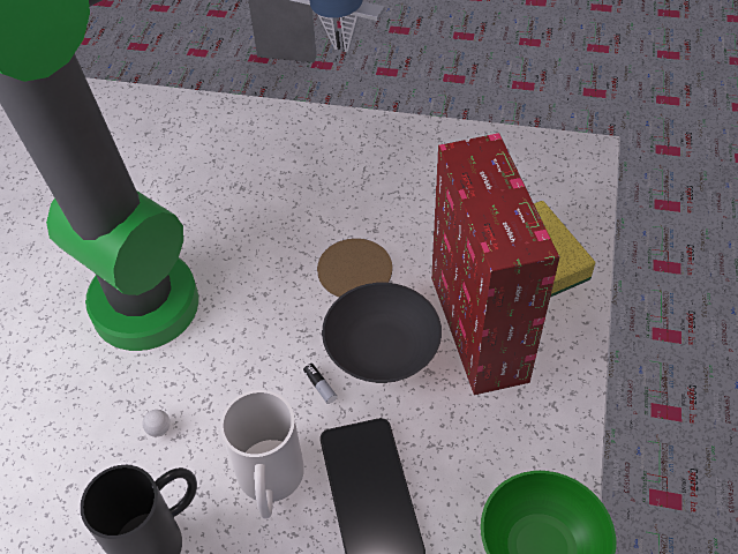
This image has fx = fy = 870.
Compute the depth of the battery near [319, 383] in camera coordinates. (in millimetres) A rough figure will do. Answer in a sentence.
Measured from the camera, the battery near [319, 383] is 957 mm away.

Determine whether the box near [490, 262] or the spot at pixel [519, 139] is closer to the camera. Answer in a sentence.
When the box near [490, 262] and the spot at pixel [519, 139] are compared by distance to the camera, the closer is the box near [490, 262].

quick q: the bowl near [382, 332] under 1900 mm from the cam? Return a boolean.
true

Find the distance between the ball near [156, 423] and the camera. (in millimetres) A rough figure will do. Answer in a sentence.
The camera is separated from the ball near [156, 423] by 917 mm.

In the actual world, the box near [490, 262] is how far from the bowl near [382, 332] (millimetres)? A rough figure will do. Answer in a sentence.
The real-world distance between the box near [490, 262] and the bowl near [382, 332] is approximately 252 mm.

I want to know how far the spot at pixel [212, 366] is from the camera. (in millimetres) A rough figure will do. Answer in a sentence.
Looking through the camera, the spot at pixel [212, 366] is about 990 mm away.

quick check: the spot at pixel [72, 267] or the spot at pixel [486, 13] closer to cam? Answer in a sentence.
Between the spot at pixel [72, 267] and the spot at pixel [486, 13], the lens is nearest to the spot at pixel [72, 267].

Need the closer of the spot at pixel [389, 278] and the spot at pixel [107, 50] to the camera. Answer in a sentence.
Weighing the spot at pixel [389, 278] against the spot at pixel [107, 50] for camera distance, the nearer is the spot at pixel [389, 278].

